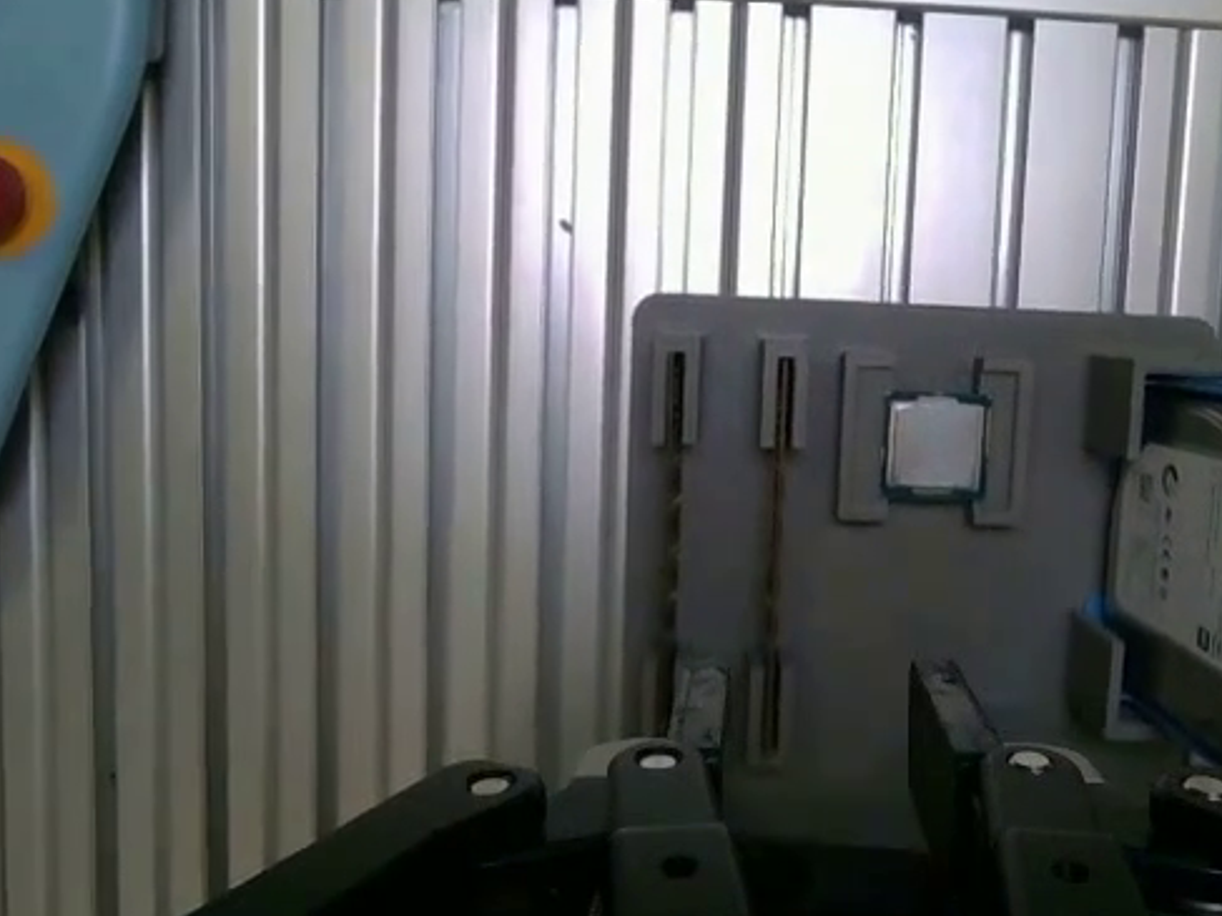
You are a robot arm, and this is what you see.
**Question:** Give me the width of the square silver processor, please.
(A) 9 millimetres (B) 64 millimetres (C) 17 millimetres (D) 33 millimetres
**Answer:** D

